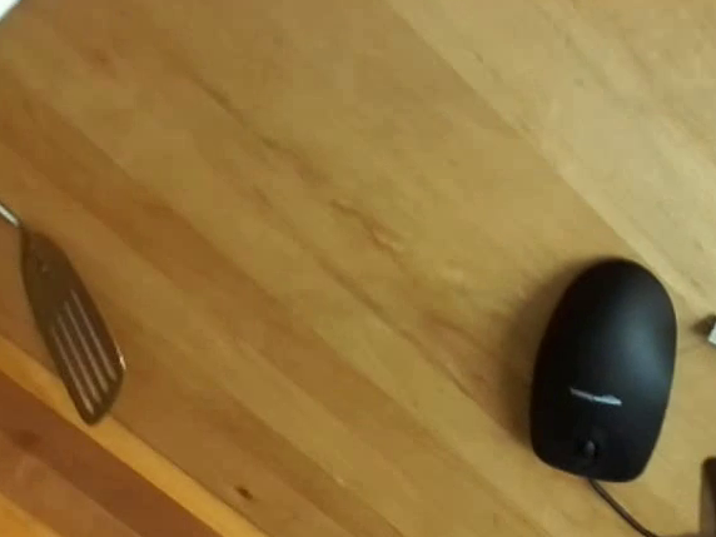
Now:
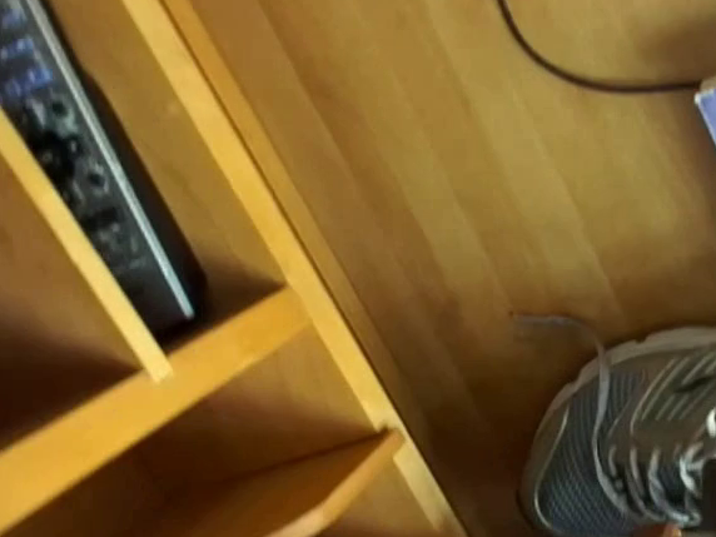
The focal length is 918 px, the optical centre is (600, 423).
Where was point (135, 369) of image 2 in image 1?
out of view
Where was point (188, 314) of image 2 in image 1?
out of view
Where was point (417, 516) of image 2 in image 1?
out of view
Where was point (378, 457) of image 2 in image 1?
out of view
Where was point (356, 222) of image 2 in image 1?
out of view
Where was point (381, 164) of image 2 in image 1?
out of view
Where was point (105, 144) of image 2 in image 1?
out of view
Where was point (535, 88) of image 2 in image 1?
out of view
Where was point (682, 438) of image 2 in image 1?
out of view
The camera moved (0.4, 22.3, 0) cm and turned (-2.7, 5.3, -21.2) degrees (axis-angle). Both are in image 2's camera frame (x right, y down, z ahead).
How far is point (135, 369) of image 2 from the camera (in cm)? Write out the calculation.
Same point in image 1: out of view, so can't triangulate
Depth by eye: about 30.5 cm
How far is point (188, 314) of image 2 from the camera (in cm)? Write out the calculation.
Same point in image 1: out of view, so can't triangulate
Depth by eye: about 36.4 cm
